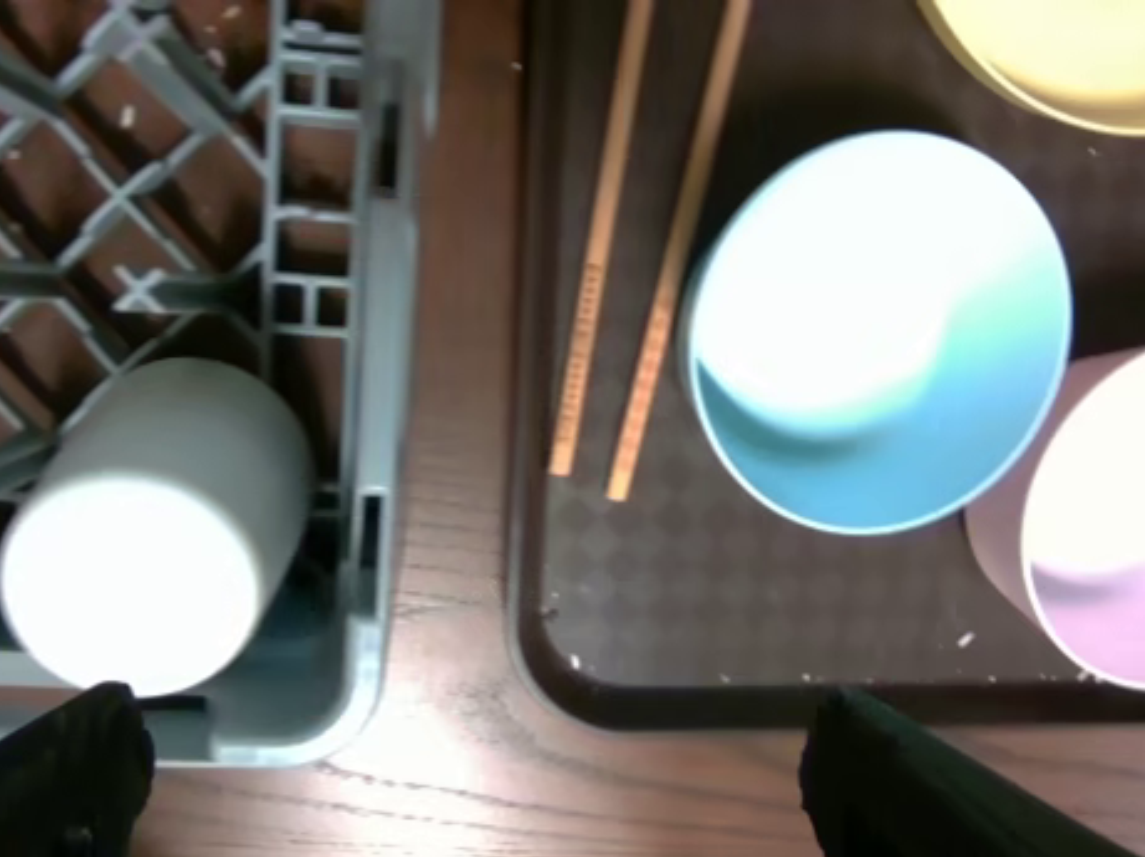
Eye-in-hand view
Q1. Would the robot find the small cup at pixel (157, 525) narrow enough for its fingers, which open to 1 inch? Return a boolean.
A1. false

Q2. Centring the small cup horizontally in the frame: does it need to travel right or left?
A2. right

